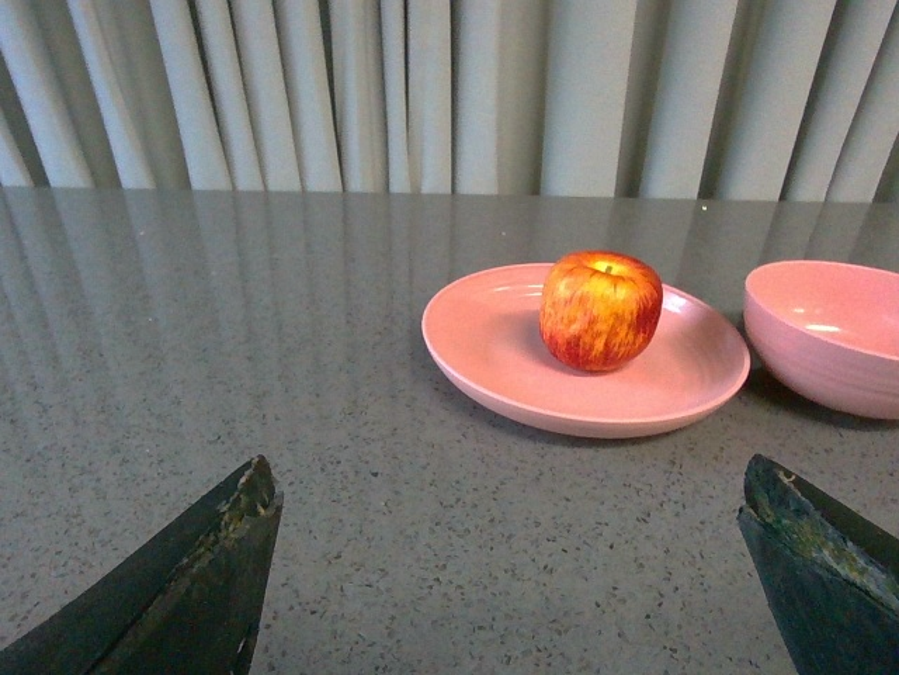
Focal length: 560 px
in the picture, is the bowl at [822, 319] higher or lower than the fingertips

Higher

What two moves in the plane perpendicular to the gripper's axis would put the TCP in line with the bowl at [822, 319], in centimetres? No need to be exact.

Right 24 centimetres and down 10 centimetres

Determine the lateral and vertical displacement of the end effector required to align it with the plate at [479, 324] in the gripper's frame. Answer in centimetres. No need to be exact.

Right 1 centimetre and down 11 centimetres

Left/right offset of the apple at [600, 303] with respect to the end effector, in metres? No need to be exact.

Right 0.07 metres

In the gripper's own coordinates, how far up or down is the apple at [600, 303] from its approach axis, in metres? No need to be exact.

Down 0.06 metres

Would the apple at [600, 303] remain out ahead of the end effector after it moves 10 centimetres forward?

Yes

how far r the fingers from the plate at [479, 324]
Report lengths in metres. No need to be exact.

Around 0.28 metres

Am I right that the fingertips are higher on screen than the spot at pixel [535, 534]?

Yes

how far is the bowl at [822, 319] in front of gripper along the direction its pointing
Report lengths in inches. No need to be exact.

Around 10 inches

